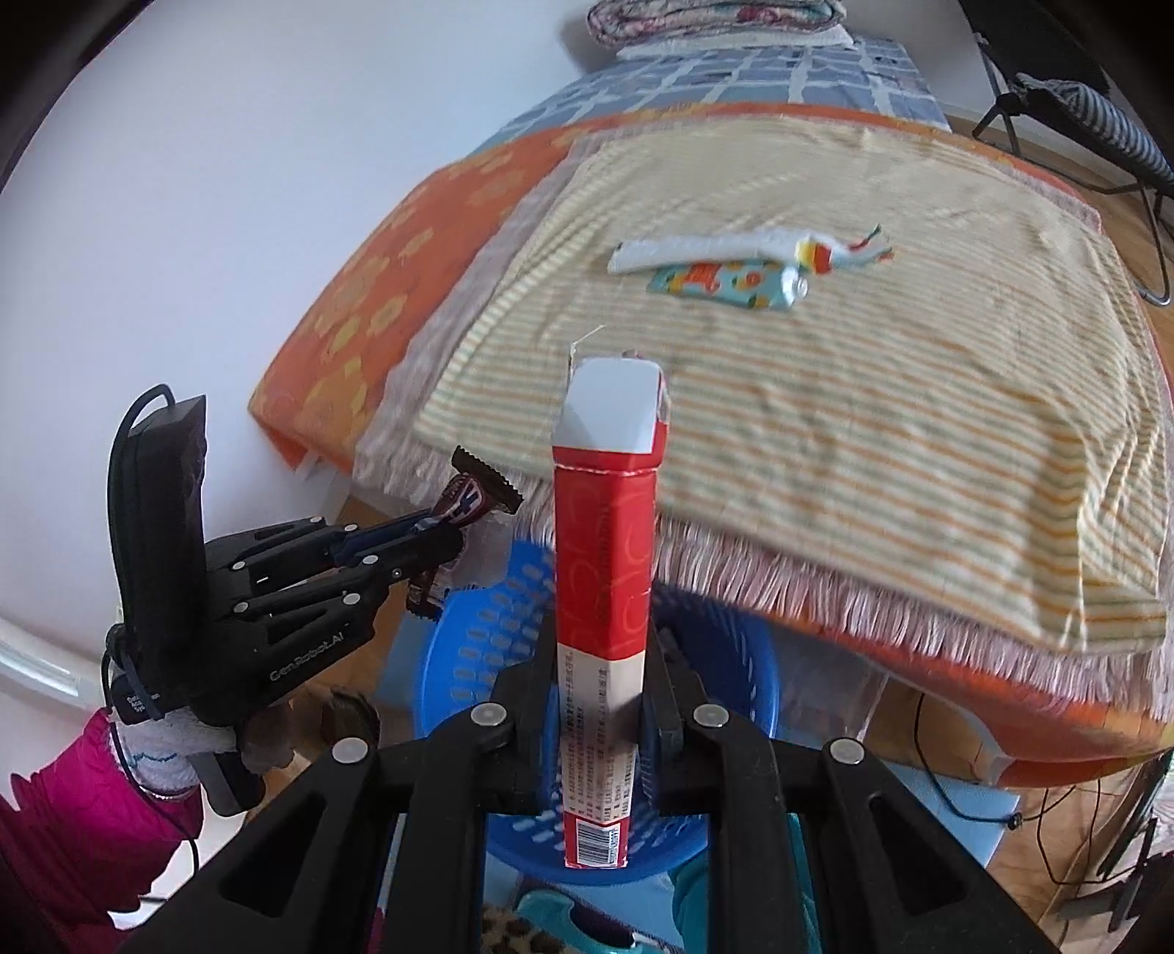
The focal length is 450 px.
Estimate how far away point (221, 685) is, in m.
0.11
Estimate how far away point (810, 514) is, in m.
0.19
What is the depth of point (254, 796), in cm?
15.7
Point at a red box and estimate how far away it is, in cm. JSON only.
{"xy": [602, 587], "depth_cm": 8.1}
